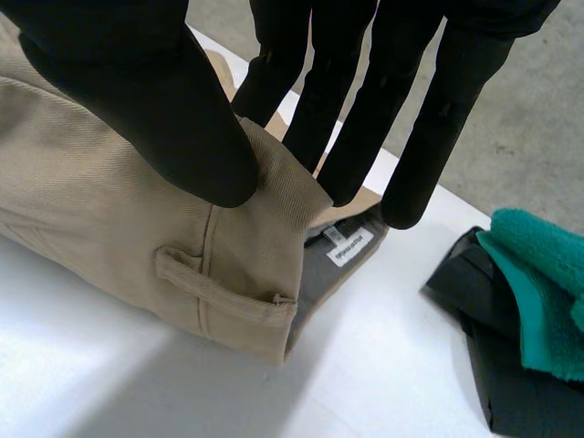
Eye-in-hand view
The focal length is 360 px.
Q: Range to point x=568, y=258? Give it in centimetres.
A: roughly 24 cm
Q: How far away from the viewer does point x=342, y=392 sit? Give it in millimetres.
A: roughly 220 mm
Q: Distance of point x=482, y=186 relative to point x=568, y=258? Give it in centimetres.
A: roughly 43 cm
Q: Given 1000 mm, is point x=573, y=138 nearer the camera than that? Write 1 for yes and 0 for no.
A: 1
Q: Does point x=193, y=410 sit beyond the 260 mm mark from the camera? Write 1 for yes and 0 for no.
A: 0
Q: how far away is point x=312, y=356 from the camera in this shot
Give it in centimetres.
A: roughly 23 cm
